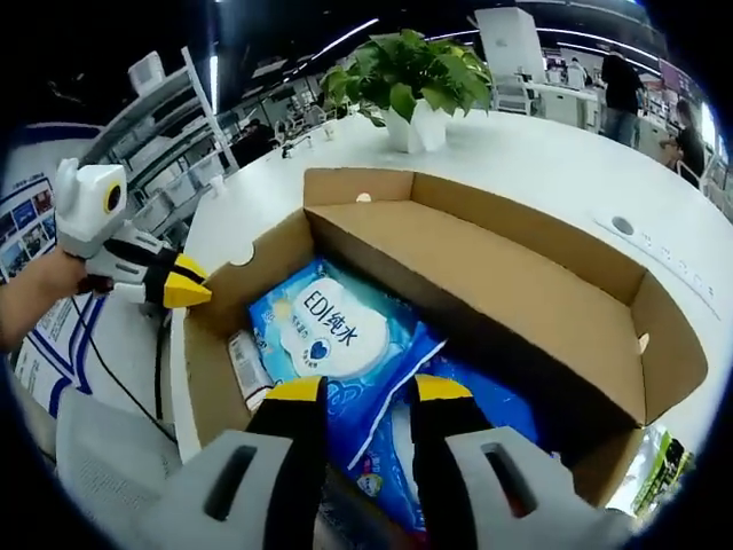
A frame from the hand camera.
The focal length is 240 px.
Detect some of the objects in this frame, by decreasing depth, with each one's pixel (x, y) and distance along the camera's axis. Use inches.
- white chair: [294, 128], 202.1 in
- white chair: [315, 116], 200.1 in
- white chair: [511, 94], 75.7 in
- potted green plant: [404, 83], 13.8 in
- blue wet wipes pack: [323, 320], 7.2 in
- blue wet wipes pack: [501, 406], 3.5 in

